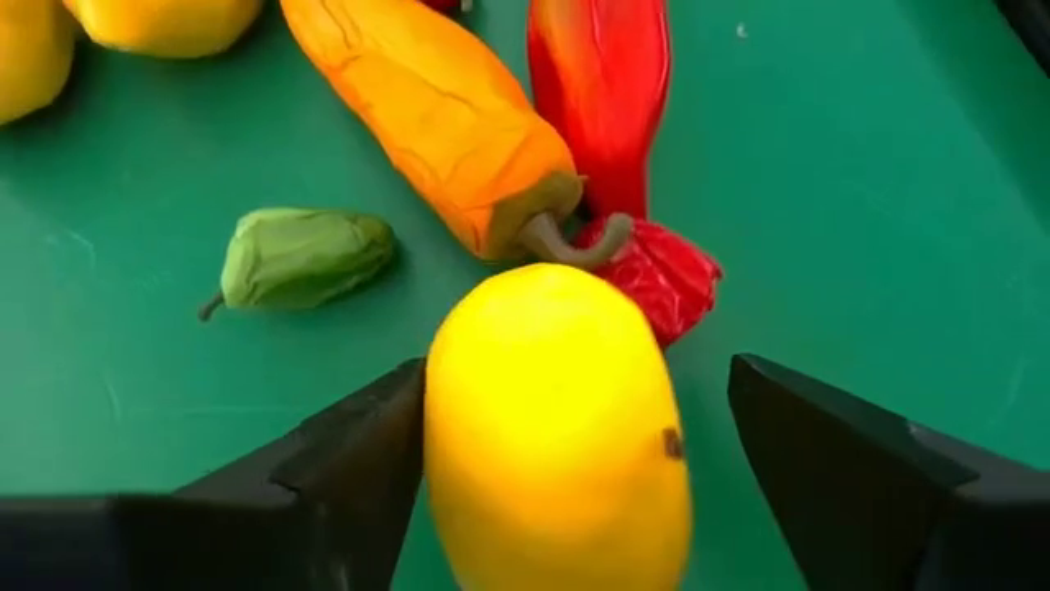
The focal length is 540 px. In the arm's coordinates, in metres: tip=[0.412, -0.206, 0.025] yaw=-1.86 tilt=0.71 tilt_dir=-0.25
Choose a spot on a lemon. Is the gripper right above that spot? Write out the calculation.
Lemon: pixel (560, 475)
Going straight down, the gripper lands at: (574, 386)
Offset right in the image ~ -0.004 m
Offset up in the image ~ -0.018 m
Image right, in the arm's axes = (cos(yaw), sin(yaw)) = (cos(-1.86), sin(-1.86)) = (-0.285, -0.958)
Image up, in the arm's axes = (-sin(yaw), cos(yaw)) = (0.958, -0.285)
Move = offset right * image right + offset up * image up = -0.004 * (-0.285, -0.958) + (-0.018) * (0.958, -0.285) = (-0.016, 0.009) m
Target = tip + move = (0.412, -0.206) + (-0.016, 0.009) = (0.396, -0.197) m
Length of the move = sqrt((-0.016)**2 + 0.009**2) = 0.018 m
Lined up (within 0.02 m)? 0.018 < 0.02, so yes
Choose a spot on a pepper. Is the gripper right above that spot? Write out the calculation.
Pepper: pixel (424, 82)
Going straight down, the gripper lands at: (574, 386)
Offset right in the image ~ -0.032 m
Offset up in the image ~ 0.066 m
Image right, in the arm's axes = (cos(yaw), sin(yaw)) = (cos(-1.86), sin(-1.86)) = (-0.285, -0.958)
Image up, in the arm's axes = (-sin(yaw), cos(yaw)) = (0.958, -0.285)
Move = offset right * image right + offset up * image up = -0.032 * (-0.285, -0.958) + 0.066 * (0.958, -0.285) = (0.072, 0.012) m
Target = tip + move = (0.412, -0.206) + (0.072, 0.012) = (0.484, -0.194) m
Length of the move = sqrt(0.072**2 + 0.012**2) = 0.073 m
Lined up (within 0.02 m)? 0.073 >= 0.02, so no
